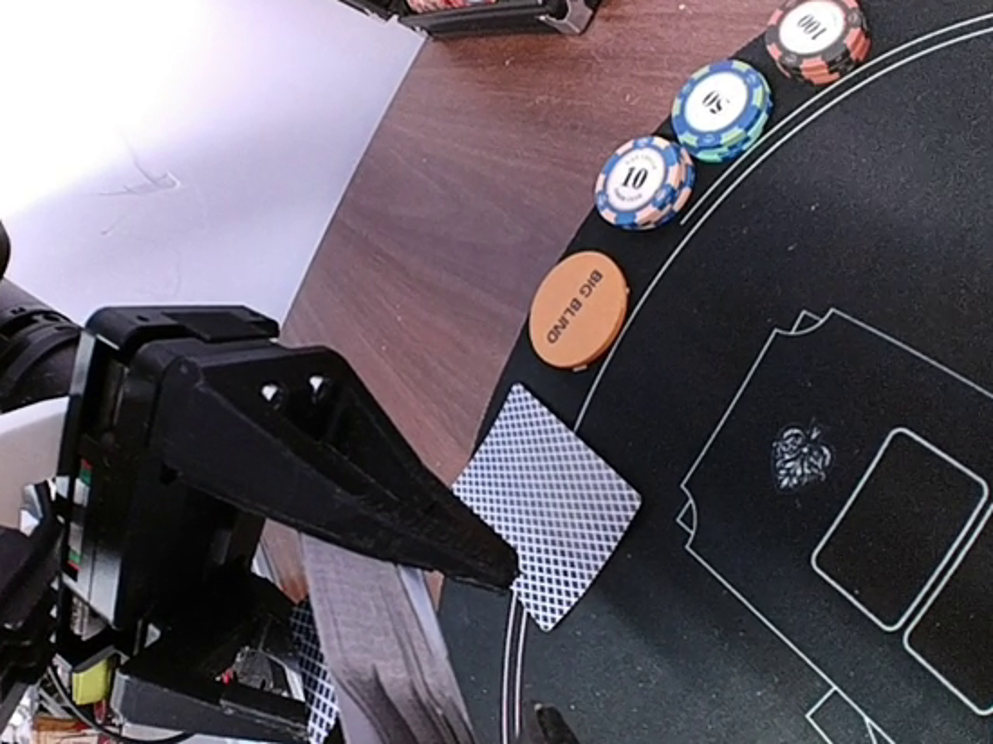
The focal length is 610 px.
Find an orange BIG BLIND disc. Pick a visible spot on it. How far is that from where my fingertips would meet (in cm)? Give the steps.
Where the fingertips would meet: pixel (450, 734), depth ≈ 9.2 cm
Orange BIG BLIND disc: pixel (582, 298), depth ≈ 23.5 cm
Ahead = object depth - fingertip depth = 23.5 - 9.2 = 14.3 cm
Right of the fingertips ≈ 5.4 cm
Down from the fingertips ≈ -9.7 cm
Total distance = √(ahead² + right² + down²) = √(14.3² + 5.4² + (-9.7)²) = 18.1 cm
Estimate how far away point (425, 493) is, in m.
0.140
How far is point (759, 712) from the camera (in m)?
0.143
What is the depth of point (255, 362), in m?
0.123
